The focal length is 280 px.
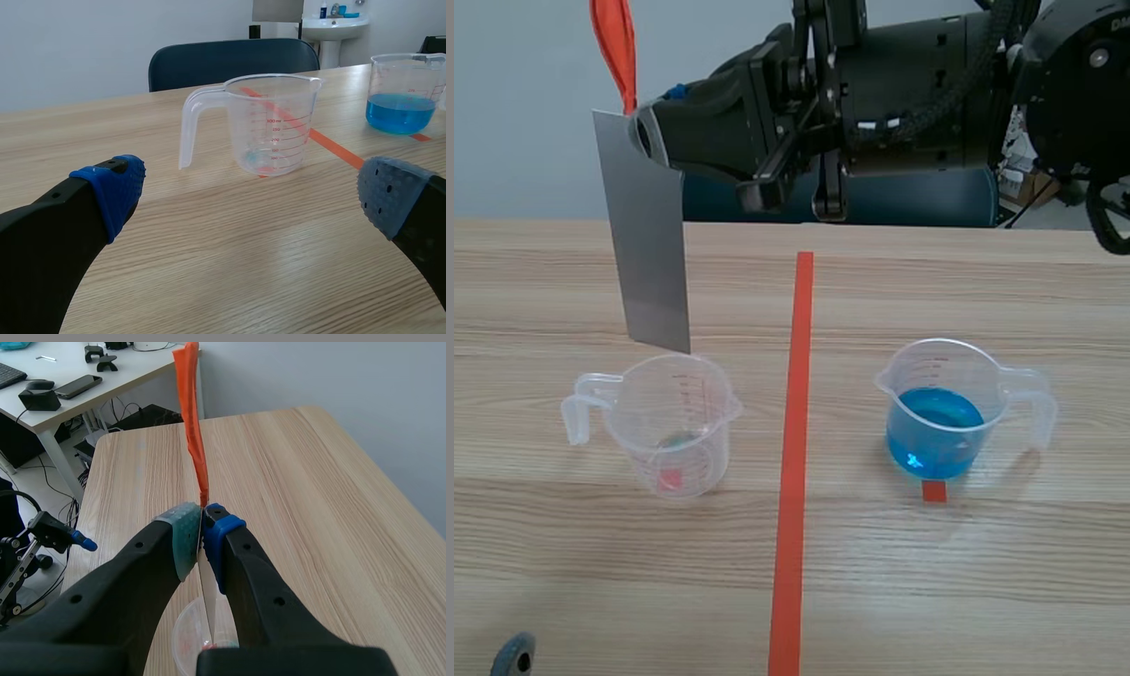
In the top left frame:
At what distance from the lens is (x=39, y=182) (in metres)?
0.295

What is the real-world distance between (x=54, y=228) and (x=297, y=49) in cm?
76.2

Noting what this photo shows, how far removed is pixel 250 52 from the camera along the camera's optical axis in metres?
0.708

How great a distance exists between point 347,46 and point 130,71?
1.696 metres

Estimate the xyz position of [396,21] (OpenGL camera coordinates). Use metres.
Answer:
(1.280, 1.134, -2.034)

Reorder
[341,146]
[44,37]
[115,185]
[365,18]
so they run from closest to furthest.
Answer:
[115,185], [341,146], [44,37], [365,18]

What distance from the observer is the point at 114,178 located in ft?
0.304

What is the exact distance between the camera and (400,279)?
17.4cm

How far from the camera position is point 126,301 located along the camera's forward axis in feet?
0.562

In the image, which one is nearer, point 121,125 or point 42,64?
point 121,125

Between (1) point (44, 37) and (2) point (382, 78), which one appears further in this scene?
(1) point (44, 37)

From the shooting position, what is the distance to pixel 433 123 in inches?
14.93

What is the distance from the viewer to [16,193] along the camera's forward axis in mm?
279

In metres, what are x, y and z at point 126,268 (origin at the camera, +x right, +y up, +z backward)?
(-0.070, -0.069, -0.193)

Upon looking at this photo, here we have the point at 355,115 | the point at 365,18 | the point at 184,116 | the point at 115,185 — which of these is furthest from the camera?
the point at 365,18

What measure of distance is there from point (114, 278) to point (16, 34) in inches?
61.22

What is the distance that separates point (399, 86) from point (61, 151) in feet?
1.422

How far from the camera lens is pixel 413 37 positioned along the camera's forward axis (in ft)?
6.848

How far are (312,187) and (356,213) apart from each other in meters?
0.049

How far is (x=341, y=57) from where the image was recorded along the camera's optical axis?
2.199 m

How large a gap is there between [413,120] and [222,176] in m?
0.252

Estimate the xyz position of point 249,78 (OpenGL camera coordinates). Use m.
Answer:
(0.027, 0.102, -0.298)

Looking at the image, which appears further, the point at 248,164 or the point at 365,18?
the point at 365,18
